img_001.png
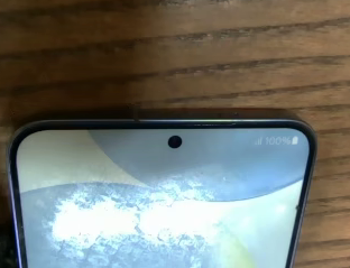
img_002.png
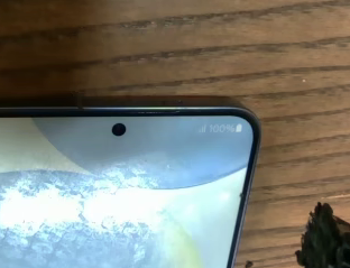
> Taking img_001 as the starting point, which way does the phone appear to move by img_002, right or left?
left
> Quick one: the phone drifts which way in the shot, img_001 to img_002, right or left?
left
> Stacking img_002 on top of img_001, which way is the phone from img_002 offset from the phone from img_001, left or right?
left
